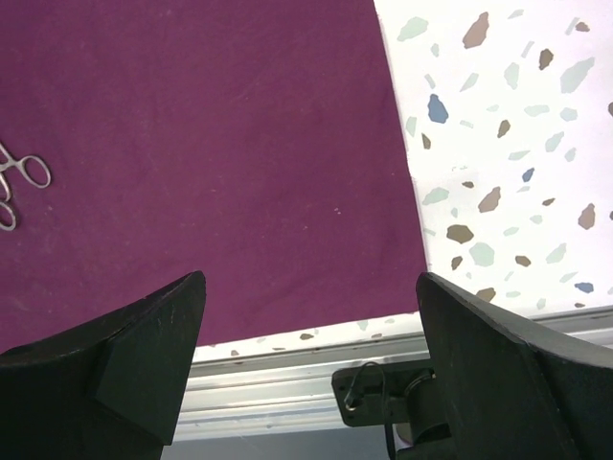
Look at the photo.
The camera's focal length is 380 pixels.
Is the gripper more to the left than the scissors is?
No
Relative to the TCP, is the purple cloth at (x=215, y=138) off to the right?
No
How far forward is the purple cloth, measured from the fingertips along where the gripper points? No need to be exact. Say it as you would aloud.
Sixteen centimetres
